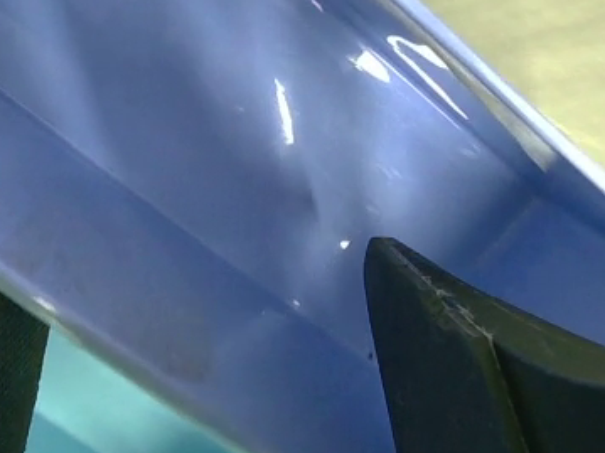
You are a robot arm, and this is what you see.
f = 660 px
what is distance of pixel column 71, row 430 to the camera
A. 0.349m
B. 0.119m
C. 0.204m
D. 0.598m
C. 0.204m
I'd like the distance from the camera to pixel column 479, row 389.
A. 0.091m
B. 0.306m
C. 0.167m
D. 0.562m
A. 0.091m
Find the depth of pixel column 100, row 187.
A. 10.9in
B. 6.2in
B. 6.2in
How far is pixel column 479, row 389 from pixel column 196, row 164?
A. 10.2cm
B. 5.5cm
A. 10.2cm
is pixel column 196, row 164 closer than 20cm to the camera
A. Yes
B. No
A. Yes
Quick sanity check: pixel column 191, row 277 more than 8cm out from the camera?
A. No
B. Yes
B. Yes
